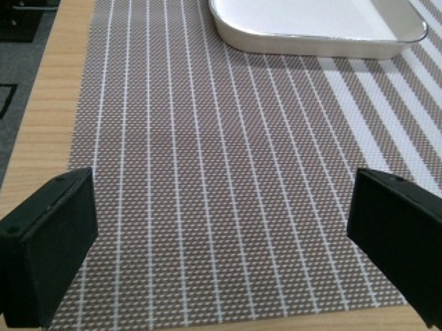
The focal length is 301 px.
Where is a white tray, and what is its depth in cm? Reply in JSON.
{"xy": [318, 27], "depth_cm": 22.4}
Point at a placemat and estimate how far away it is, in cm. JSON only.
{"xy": [214, 151], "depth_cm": 15.3}
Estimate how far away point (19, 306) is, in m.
0.062
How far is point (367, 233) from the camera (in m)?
0.084
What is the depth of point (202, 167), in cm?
14.7
